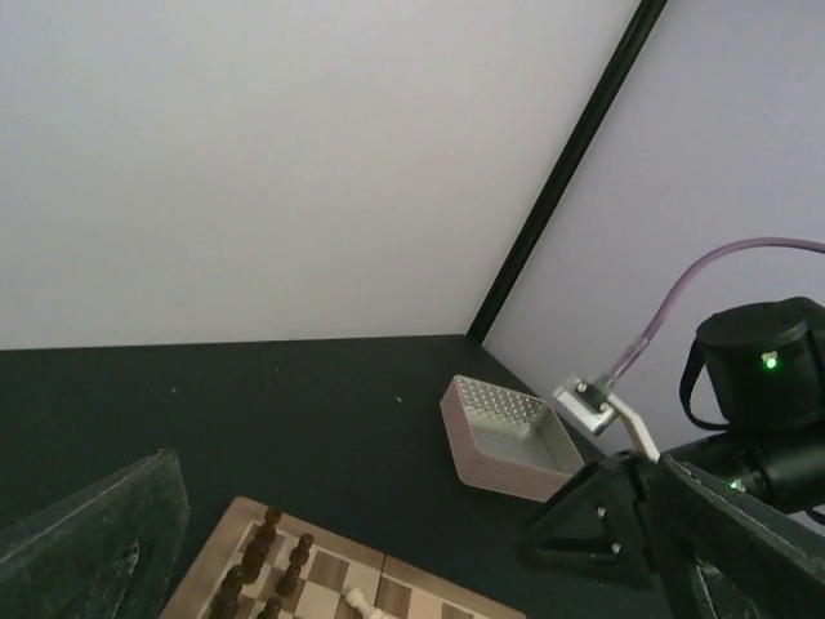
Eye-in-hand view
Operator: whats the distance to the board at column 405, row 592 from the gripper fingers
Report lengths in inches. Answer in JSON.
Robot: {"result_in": 15.4}
